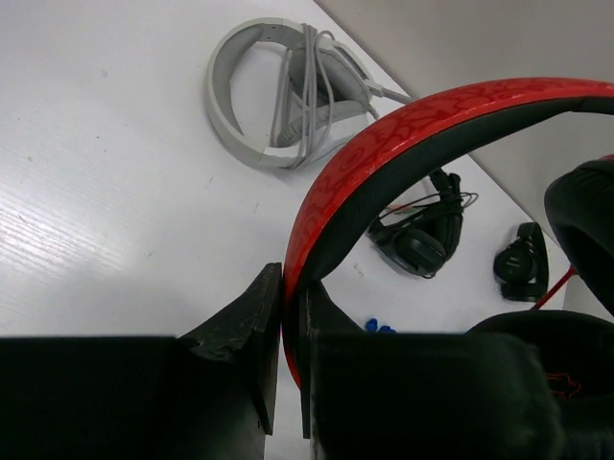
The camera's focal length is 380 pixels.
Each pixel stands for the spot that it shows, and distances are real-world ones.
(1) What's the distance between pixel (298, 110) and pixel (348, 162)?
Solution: Just about 38.1 centimeters.
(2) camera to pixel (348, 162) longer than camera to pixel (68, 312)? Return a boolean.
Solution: false
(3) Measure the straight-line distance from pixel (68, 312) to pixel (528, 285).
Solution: Best guess: 69.9 centimeters.
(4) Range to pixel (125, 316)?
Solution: 38.0 centimeters.
